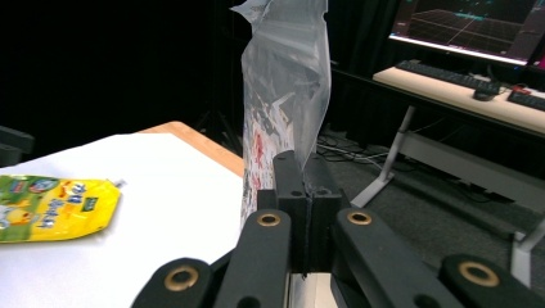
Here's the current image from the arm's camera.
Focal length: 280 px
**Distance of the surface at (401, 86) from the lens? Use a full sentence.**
The estimated depth of the surface at (401, 86) from the camera is 1076 millimetres.

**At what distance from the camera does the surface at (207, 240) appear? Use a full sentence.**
The camera sees the surface at (207, 240) at a depth of 450 millimetres.

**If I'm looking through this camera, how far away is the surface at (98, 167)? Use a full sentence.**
The surface at (98, 167) appears at a camera distance of 565 millimetres.

